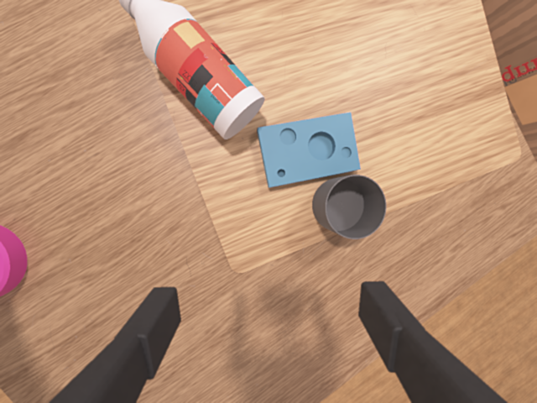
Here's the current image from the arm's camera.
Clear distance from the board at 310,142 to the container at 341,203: 5 mm
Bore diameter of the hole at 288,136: 21 mm
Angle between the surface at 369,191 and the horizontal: 89°
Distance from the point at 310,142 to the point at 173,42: 180 mm
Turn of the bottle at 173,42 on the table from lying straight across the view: 46°
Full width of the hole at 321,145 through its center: 36 mm
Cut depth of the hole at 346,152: 3 mm
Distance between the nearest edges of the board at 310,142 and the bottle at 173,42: 13 mm
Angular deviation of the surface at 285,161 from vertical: 90°
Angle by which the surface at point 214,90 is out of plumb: 72°
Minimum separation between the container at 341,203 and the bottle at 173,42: 121 mm
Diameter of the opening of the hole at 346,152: 14 mm
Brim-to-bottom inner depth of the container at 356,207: 44 mm
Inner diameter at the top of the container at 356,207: 71 mm
